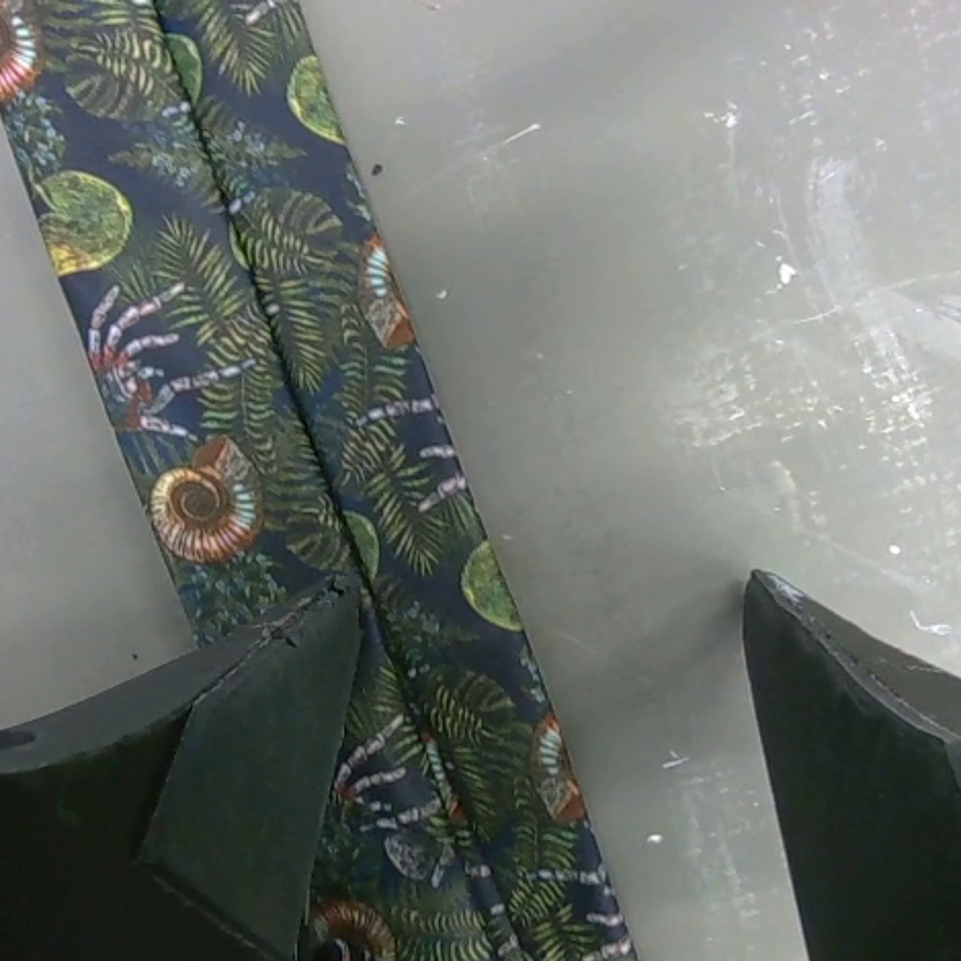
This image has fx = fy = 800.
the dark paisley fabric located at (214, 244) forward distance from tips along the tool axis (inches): 1.3
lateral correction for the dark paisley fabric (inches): 2.2 to the left
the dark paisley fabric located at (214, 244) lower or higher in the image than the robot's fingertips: higher
